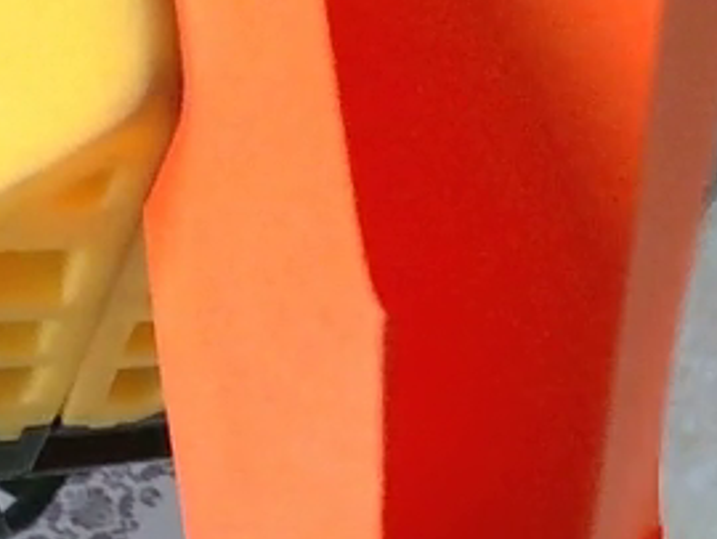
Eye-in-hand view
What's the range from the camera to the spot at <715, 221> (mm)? Maybe 736mm.
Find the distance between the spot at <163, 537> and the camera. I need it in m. I'd estimate 0.721m.
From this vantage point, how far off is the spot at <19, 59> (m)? Estimated at 0.092m.
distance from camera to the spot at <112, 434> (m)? 0.153m or so.
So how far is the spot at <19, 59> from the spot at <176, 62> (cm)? It comes to 1.4cm.
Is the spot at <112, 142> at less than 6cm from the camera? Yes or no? No
